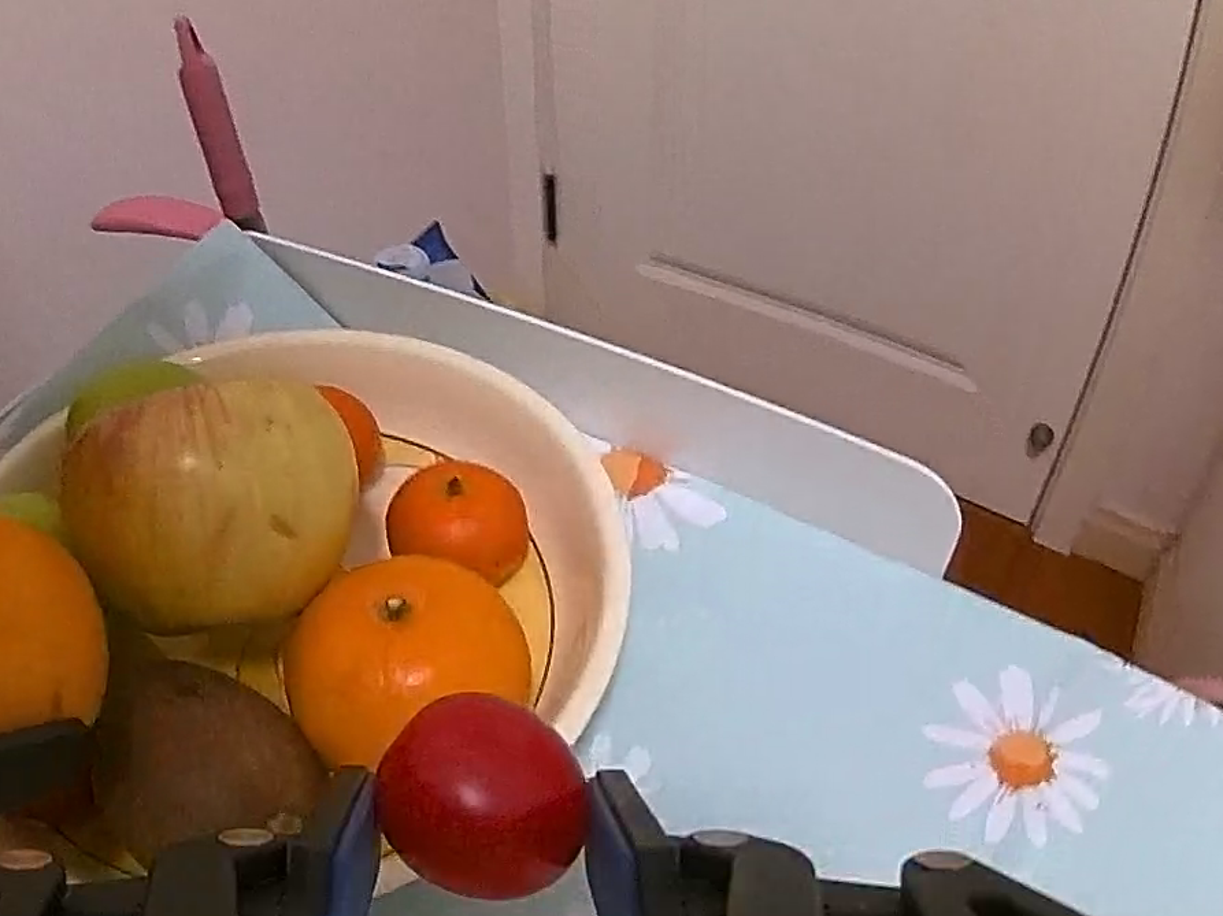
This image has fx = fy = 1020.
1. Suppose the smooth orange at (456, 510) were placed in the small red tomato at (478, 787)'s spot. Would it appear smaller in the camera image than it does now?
no
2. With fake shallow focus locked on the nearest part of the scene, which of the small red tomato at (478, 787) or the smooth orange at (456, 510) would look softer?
the smooth orange
